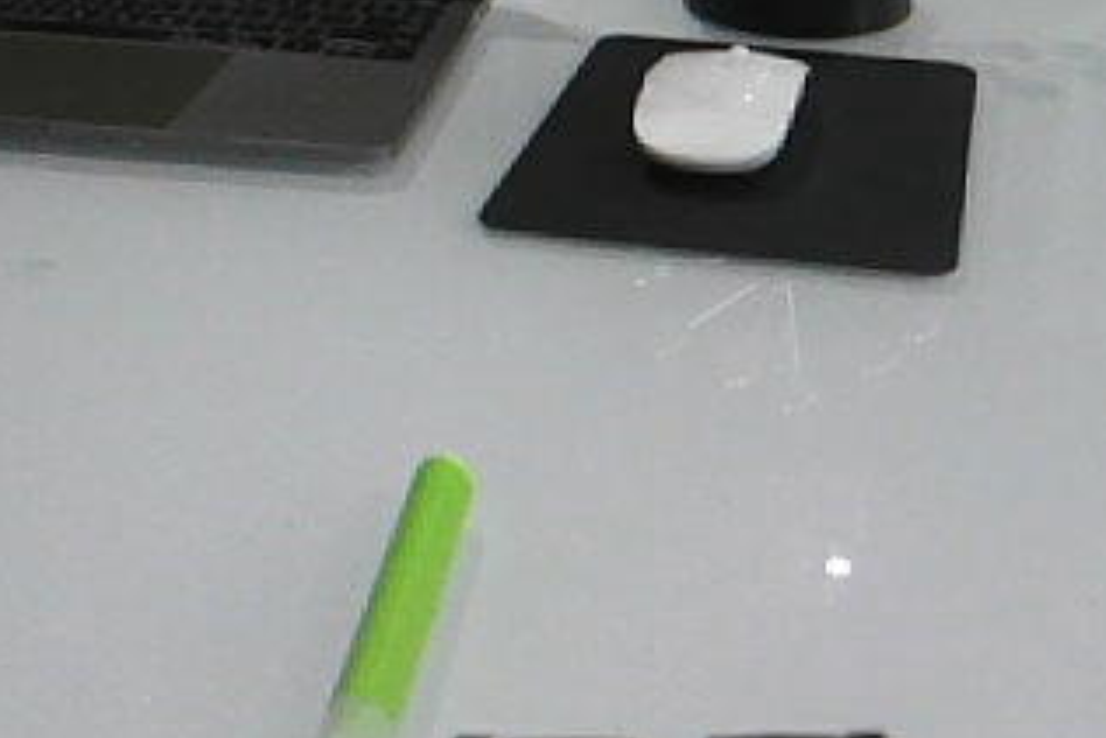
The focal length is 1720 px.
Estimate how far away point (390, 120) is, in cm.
65.0
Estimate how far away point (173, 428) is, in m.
0.473
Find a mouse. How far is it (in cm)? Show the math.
Location: (712, 110)
Edges: (642, 90), (788, 126)
Span in the image = √((788 - 642)² + (126 - 90)²) = 150 px
Actual span ≈ 5.7 cm
Distance from the camera = focal length × actual span / span in the image = 1720 × 5.7 / 150 = 65.4 cm
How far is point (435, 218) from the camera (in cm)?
59.5
